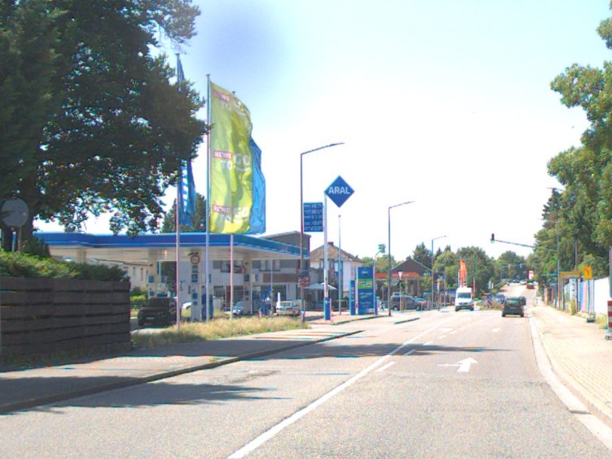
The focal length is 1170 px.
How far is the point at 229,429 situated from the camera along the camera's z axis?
14.0m

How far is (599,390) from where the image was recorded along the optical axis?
17.6 metres

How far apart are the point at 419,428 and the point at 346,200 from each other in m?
64.6

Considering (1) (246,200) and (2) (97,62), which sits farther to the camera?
(1) (246,200)

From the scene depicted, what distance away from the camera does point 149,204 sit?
39.4 meters

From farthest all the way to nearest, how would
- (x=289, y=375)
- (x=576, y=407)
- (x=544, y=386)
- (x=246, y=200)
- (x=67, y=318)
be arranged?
(x=246, y=200) > (x=67, y=318) > (x=289, y=375) > (x=544, y=386) > (x=576, y=407)

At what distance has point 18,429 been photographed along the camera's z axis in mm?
14622

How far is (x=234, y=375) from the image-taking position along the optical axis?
24.6 metres

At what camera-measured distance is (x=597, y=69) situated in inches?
1118

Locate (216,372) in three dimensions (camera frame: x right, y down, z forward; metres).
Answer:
(-1.90, 2.93, 25.51)

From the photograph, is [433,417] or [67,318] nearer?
[433,417]

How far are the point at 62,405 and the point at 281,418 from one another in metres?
4.38

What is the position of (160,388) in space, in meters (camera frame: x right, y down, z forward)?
(-2.60, 2.72, 21.44)

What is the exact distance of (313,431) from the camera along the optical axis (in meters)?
13.7

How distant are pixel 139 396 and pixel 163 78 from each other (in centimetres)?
1799

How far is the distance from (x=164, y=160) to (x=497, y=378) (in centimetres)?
1851

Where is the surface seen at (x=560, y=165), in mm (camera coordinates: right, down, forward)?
(6211, -1510, 28352)

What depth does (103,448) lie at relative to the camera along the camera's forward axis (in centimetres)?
1248

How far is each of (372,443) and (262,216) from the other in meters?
40.8

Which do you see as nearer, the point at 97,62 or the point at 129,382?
the point at 129,382

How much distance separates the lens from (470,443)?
12405mm

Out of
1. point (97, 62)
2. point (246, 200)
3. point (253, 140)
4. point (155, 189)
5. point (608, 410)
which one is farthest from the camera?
point (253, 140)

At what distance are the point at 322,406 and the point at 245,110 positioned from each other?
3244cm
